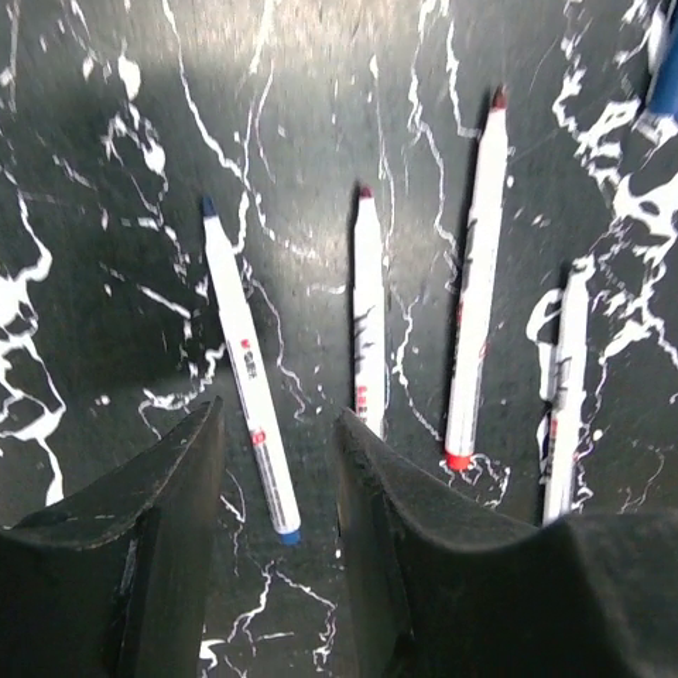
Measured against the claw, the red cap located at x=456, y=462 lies right.
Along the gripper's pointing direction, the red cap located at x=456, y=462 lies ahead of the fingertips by 0.021 m.
